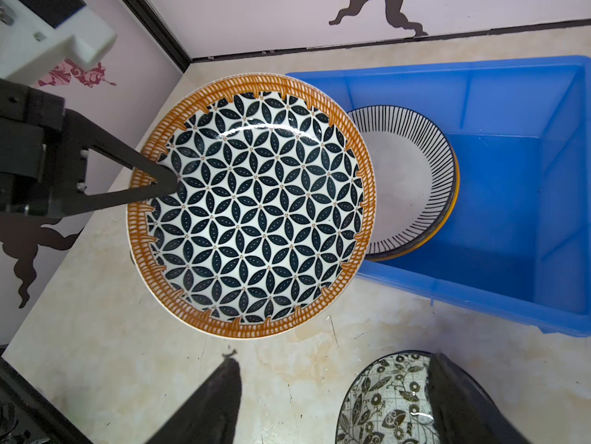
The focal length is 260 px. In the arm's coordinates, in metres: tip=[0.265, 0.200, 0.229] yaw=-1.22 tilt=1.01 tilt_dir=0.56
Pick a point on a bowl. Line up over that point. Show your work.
Bowl: at (387, 414)
Going straight down, the gripper lands at: (383, 372)
Gap right in the image ~ -0.005 m
Gap up in the image ~ -0.029 m
Image right, in the arm's axes = (cos(yaw), sin(yaw)) = (cos(-1.22), sin(-1.22)) = (0.344, -0.939)
Image up, in the arm's axes = (-sin(yaw), cos(yaw)) = (0.939, 0.344)
Move = gap right * image right + gap up * image up = -0.005 * (0.344, -0.939) + (-0.029) * (0.939, 0.344) = (-0.029, -0.005) m
New position = tip + move = (0.265, 0.200) + (-0.029, -0.005) = (0.236, 0.195) m
Distance to move = sqrt((-0.029)**2 + (-0.005)**2) = 0.029 m
Lined up to begin with (within 0.02 m)? 0.029 >= 0.02, so no
